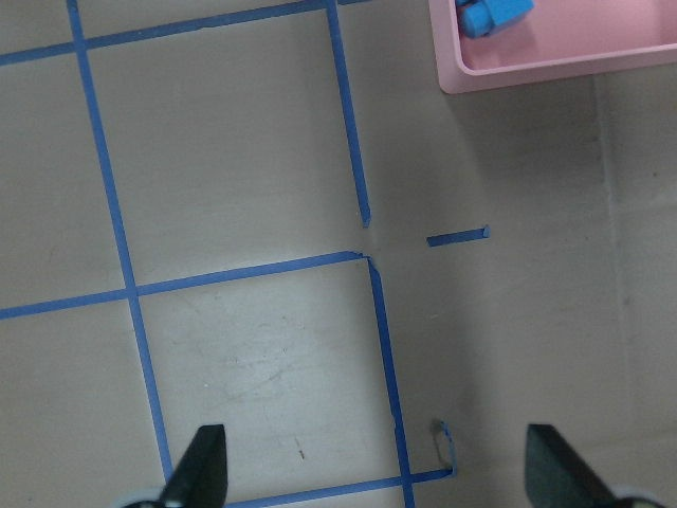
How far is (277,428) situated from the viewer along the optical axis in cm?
49.8

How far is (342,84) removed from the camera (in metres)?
0.47

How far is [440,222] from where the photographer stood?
48.1 centimetres

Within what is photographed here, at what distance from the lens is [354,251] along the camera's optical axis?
0.48 meters

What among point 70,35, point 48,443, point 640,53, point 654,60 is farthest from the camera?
point 48,443

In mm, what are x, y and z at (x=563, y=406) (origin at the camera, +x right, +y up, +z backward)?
(226, -153, -498)

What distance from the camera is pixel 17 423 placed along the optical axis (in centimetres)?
49.6

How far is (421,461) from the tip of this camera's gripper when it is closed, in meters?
0.38

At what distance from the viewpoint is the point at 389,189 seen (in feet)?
1.57

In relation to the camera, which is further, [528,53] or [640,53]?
[528,53]

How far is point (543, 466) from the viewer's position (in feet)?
0.43

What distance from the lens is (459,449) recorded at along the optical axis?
1.645ft

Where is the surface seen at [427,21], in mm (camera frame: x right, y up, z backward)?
(82, 221, -463)

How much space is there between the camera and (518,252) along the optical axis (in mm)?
484

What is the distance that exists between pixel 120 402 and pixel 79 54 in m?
0.34

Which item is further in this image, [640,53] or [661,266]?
[661,266]

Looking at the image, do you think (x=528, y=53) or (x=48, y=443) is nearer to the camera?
(x=528, y=53)

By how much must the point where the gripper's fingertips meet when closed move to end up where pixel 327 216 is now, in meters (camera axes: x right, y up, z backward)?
(-0.026, 0.096, -0.319)

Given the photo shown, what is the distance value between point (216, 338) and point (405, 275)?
19.9 centimetres

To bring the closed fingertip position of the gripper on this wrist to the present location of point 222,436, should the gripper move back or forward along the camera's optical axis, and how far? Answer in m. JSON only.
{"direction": "back", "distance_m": 0.019}

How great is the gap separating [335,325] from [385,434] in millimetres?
124

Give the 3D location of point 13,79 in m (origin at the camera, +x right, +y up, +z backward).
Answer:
(-0.313, 0.168, -0.465)

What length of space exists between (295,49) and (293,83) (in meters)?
0.03

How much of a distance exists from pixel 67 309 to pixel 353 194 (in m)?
0.31

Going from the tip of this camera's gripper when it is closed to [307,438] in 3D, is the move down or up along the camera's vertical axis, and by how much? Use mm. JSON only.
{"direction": "down", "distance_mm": 128}

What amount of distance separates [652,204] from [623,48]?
6.02 inches

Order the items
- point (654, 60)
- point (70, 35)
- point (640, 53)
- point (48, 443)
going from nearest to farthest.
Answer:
point (640, 53) < point (654, 60) < point (70, 35) < point (48, 443)
